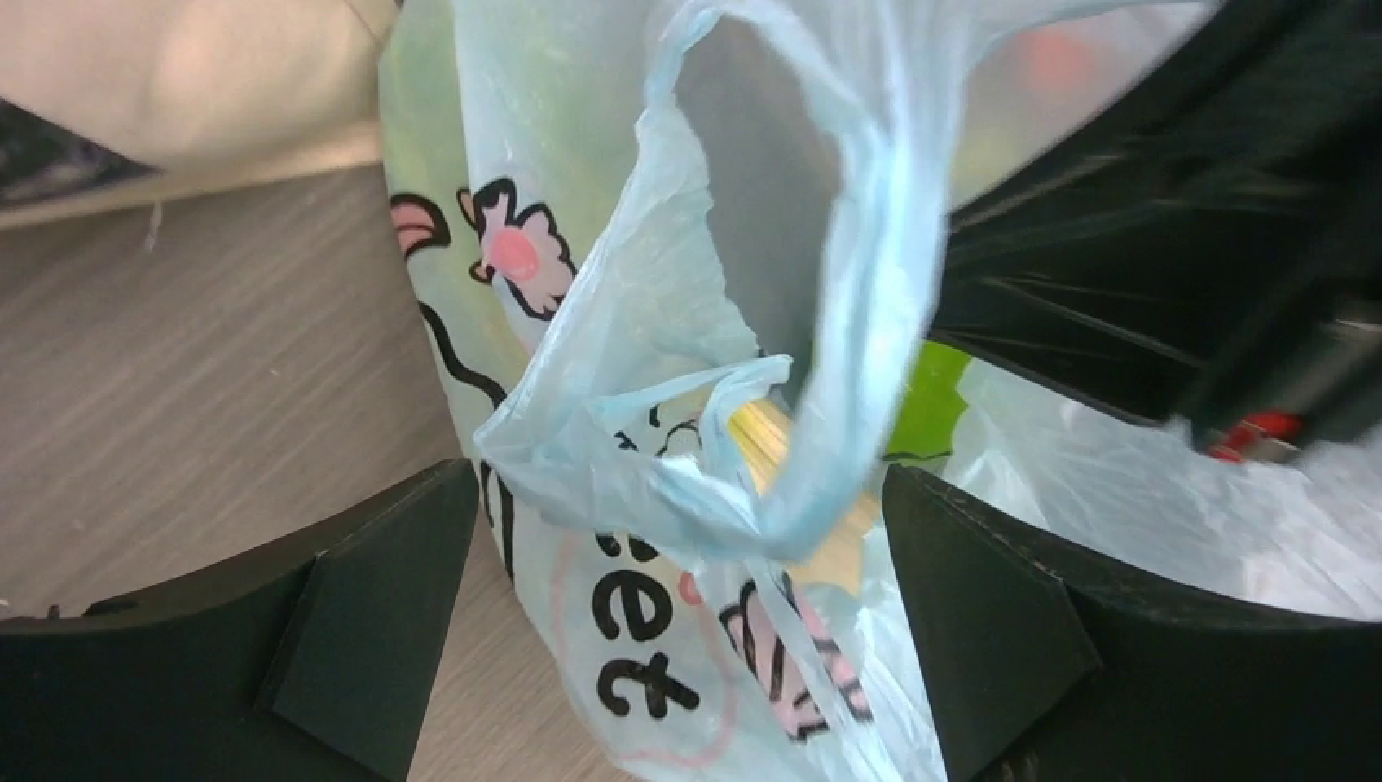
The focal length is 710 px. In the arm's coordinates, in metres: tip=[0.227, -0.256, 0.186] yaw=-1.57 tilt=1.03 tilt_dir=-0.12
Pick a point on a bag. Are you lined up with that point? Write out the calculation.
Bag: at (740, 672)
Going straight down, the gripper lands at: (676, 479)
Gap right in the image ≈ 0.026 m
Gap up in the image ≈ -0.051 m
Image right, in the arm's axes = (cos(yaw), sin(yaw)) = (cos(-1.57), sin(-1.57)) = (0.001, -1.000)
Image up, in the arm's axes = (-sin(yaw), cos(yaw)) = (1.000, 0.001)
Move = gap right · image right + gap up · image up = 0.026 · (0.001, -1.000) + (-0.051) · (1.000, 0.001) = (-0.051, -0.026) m
New position = tip + move = (0.227, -0.256) + (-0.051, -0.026) = (0.176, -0.282) m
Length of the move = √((-0.051)² + (-0.026)²) = 0.057 m
Lined up (within 0.02 m)? 0.057 ≥ 0.02, so no
